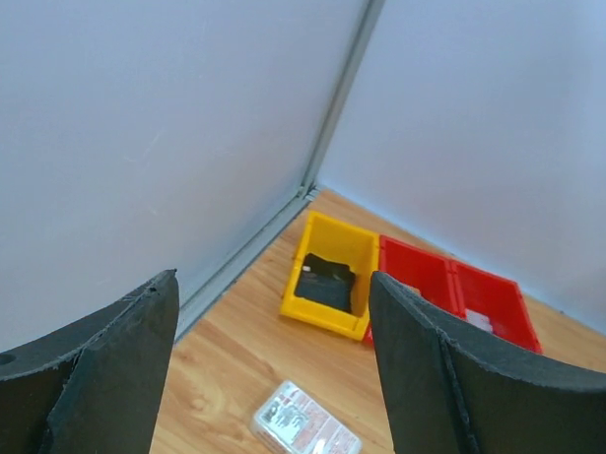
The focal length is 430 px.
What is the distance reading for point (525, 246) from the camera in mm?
819

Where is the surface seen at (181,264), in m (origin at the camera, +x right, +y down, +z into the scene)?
(-0.161, 0.049, 0.555)

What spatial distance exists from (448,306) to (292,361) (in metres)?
0.242

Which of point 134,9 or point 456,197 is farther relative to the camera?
point 456,197

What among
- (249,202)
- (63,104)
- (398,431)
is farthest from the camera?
(249,202)

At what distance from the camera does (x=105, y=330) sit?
0.087m

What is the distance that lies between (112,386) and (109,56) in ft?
0.829

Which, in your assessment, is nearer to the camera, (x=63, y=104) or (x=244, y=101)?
(x=63, y=104)

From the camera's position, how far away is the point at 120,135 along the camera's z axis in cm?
32.2

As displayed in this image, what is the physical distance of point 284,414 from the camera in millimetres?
466

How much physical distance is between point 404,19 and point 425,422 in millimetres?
753

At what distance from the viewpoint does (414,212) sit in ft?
2.887

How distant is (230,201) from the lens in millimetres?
605

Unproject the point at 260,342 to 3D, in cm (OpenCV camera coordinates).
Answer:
(-5.7, 15.3, 56.3)

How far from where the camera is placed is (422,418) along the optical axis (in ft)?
0.319

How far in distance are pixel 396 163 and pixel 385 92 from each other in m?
0.140

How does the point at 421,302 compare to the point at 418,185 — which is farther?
the point at 418,185

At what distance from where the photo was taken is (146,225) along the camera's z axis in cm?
42.6

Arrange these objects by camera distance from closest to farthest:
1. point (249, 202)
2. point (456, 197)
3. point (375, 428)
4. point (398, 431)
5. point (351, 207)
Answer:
point (398, 431), point (375, 428), point (249, 202), point (456, 197), point (351, 207)

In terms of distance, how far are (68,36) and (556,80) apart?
2.284 feet

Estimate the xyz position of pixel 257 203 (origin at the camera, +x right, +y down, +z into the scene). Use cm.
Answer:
(-7.7, -4.0, 71.5)

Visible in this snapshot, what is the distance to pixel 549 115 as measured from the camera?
704mm

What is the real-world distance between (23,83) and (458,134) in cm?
70.4
